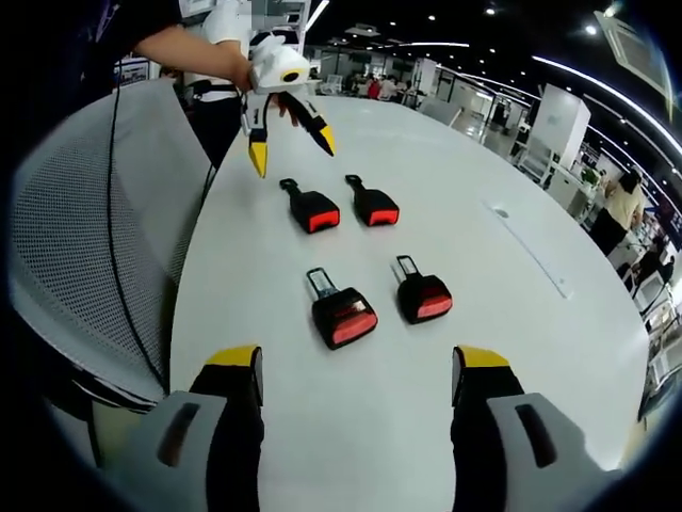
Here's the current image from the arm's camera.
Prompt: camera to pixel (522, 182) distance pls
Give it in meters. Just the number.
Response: 0.773

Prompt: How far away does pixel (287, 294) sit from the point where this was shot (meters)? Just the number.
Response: 0.236

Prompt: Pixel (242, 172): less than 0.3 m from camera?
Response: Nope.

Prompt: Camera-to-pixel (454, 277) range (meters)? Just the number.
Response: 0.294

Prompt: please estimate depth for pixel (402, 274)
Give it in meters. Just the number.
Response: 0.284

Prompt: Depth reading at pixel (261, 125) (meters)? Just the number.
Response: 0.263

